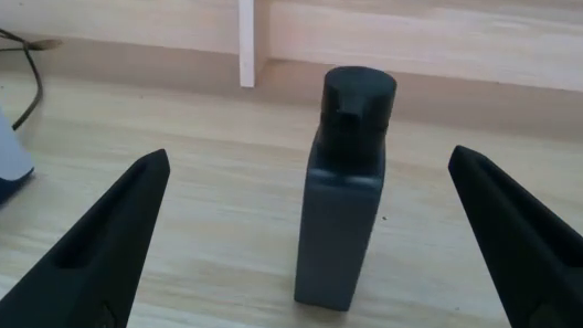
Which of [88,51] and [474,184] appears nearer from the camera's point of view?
[474,184]

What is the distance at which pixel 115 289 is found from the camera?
80 mm

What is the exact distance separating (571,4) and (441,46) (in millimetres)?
125

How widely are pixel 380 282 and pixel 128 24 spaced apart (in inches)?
18.40

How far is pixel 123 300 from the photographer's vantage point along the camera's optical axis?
8.3 centimetres

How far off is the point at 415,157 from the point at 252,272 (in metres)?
0.179

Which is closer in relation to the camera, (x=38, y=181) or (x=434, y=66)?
(x=38, y=181)

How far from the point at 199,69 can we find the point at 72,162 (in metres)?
0.201

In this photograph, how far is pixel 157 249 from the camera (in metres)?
0.235

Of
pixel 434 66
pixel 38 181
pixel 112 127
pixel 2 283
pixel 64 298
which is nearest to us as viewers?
pixel 64 298

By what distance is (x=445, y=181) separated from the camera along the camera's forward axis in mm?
295

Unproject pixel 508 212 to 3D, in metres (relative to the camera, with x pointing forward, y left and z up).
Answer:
(0.090, -0.054, -0.012)

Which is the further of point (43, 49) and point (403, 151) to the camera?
point (43, 49)

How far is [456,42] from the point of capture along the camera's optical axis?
41.9 cm

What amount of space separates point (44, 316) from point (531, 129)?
412 mm

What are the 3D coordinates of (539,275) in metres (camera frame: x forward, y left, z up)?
(0.078, -0.054, -0.024)

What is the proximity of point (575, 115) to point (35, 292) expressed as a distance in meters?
0.473

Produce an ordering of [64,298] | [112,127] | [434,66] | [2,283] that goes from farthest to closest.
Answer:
[434,66]
[112,127]
[2,283]
[64,298]

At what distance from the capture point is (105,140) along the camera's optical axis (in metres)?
0.329

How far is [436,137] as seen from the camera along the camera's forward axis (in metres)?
0.343

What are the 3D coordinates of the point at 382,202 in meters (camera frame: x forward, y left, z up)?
(0.275, -0.069, -0.030)

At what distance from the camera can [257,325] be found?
0.197 m

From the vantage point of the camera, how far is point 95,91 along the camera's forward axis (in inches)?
15.92
